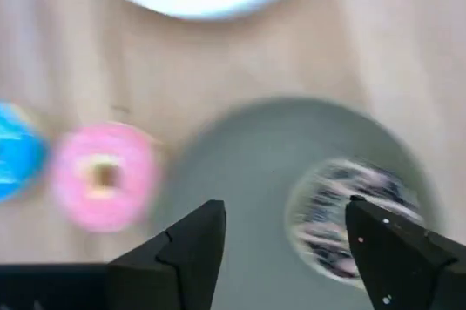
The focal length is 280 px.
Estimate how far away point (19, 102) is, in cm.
24.0
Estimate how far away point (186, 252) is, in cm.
6.4
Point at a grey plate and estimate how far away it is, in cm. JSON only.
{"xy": [244, 164], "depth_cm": 21.6}
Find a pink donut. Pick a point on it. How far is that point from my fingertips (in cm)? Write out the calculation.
Where the fingertips would meet: at (286, 205), depth ≈ 10.9 cm
Pink donut: at (104, 170), depth ≈ 20.6 cm
Ahead = object depth − fingertip depth = 20.6 − 10.9 = 9.7 cm
Right of the fingertips ≈ -12.4 cm
Down from the fingertips ≈ -0.9 cm
Straight-line distance = √(ahead² + right² + down²) = √(9.7² + (-12.4)² + (-0.9)²) = 15.8 cm
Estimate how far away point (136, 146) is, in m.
0.204
